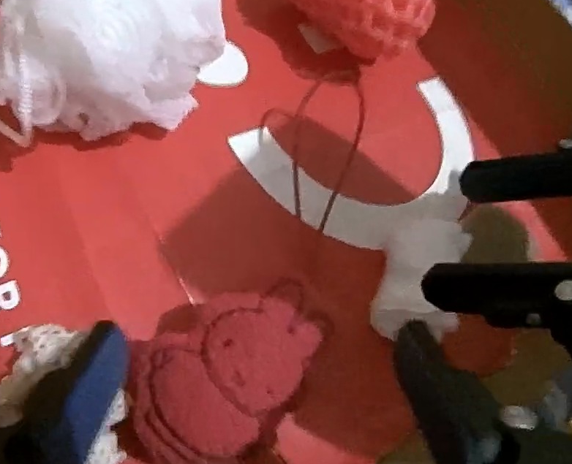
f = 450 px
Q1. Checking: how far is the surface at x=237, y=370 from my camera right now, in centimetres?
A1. Around 11.6 centimetres.

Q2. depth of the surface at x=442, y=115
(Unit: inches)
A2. About 9.0 inches from the camera.

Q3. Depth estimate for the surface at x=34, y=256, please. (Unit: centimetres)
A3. Its depth is about 14.0 centimetres.

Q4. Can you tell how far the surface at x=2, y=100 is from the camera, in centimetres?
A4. Approximately 11.8 centimetres.

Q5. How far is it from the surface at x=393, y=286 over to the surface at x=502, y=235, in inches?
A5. Around 3.0 inches.

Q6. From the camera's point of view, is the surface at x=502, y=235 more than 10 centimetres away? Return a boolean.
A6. true

